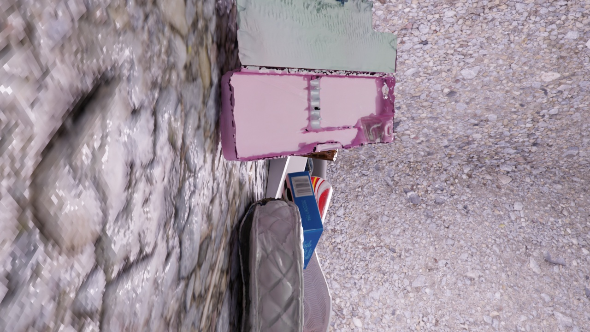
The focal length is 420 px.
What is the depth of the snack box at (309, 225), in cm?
59.8
